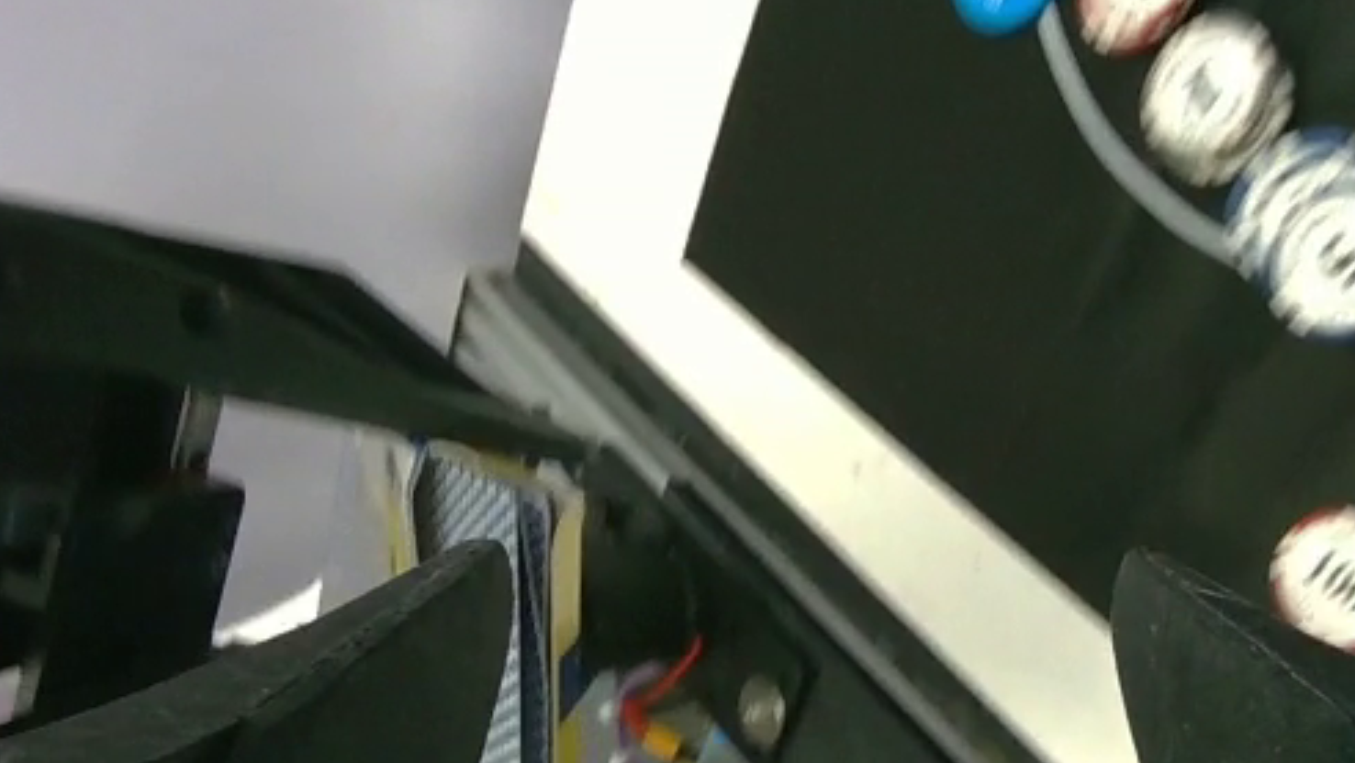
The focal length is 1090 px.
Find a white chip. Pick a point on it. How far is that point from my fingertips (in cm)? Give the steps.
Where the fingertips would meet: at (812, 568), depth ~ 14.9 cm
White chip: at (1215, 103), depth ~ 31.7 cm
Forward = object depth - fingertip depth = 31.7 - 14.9 = 16.8 cm
Right of the fingertips ~ 11.5 cm
Down from the fingertips ~ -11.5 cm
Straight-line distance = sqrt(forward**2 + right**2 + down**2) = sqrt(16.8**2 + 11.5**2 + (-11.5)**2) = 23.4 cm
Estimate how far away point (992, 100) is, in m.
0.394
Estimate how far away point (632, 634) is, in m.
0.503
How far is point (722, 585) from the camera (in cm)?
51.7
